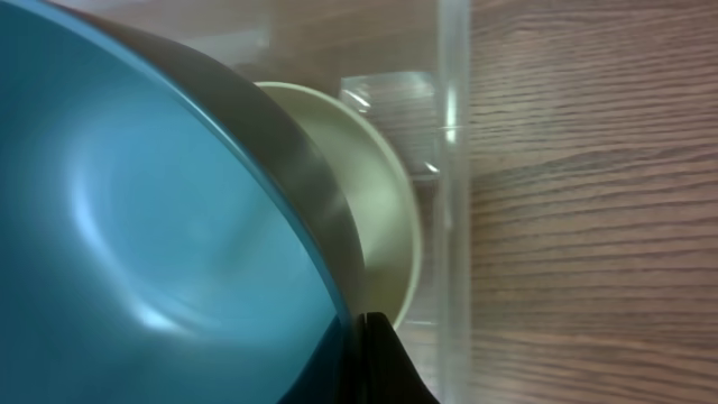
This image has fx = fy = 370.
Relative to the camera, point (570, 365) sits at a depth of 239 mm.
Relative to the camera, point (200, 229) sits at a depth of 142 mm.
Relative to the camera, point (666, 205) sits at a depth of 217 mm.
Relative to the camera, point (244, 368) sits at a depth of 144 mm.
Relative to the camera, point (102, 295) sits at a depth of 154 mm.
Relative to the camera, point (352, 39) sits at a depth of 267 mm.
